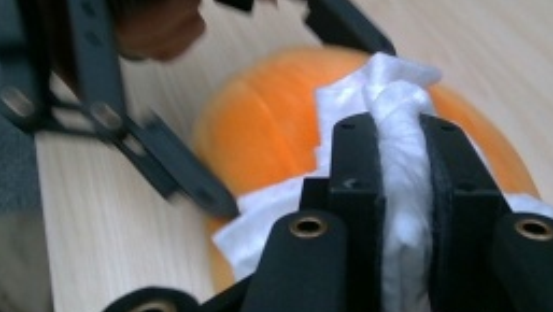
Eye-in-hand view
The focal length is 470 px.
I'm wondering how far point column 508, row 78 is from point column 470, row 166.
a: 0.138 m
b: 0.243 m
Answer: b
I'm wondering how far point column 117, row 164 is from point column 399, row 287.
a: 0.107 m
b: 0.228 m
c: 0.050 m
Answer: b
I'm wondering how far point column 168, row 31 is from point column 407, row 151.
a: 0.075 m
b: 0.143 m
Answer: b
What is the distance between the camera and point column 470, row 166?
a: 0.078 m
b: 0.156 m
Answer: a
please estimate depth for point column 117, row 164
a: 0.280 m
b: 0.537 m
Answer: a
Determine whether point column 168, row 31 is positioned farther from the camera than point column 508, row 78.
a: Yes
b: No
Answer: b
